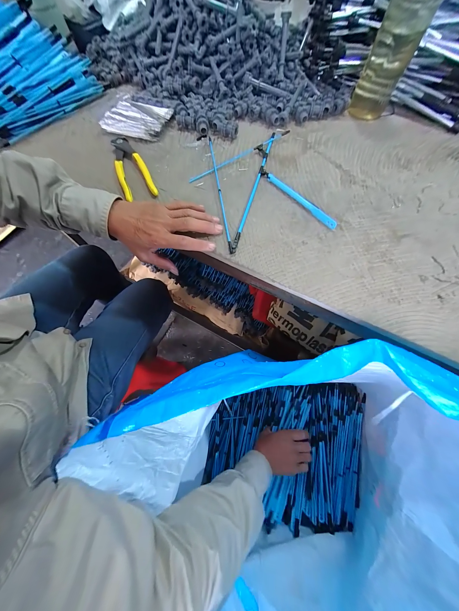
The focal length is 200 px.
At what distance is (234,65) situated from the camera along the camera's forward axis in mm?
416

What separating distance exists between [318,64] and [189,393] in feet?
2.16

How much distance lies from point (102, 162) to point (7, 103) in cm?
20.7

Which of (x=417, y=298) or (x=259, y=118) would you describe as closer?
(x=417, y=298)

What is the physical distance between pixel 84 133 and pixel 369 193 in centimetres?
54.2

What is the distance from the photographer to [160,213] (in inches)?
11.31

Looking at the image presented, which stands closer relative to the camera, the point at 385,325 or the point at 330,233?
the point at 385,325

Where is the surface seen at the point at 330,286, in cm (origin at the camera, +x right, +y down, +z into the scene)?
(12.9, -2.4, 26.2)

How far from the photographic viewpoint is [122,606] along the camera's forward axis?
0.14 metres

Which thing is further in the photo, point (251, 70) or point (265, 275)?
point (251, 70)

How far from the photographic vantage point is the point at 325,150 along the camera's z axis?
368 millimetres

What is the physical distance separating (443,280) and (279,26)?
1.978 ft

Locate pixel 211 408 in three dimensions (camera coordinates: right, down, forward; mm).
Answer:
(-30, 174, 345)

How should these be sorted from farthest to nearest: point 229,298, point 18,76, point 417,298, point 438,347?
point 229,298 > point 18,76 > point 417,298 > point 438,347

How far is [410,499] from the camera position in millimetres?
271

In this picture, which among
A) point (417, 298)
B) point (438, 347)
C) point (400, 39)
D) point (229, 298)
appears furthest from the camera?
point (229, 298)

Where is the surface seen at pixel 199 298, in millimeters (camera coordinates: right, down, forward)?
(-131, -30, 900)

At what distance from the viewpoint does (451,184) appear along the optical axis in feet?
1.08

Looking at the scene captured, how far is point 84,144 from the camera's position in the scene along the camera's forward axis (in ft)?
1.31

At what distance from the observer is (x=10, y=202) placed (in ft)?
0.80

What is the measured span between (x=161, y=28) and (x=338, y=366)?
0.73 metres

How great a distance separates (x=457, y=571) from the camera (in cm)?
19.5

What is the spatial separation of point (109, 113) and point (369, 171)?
49.8cm
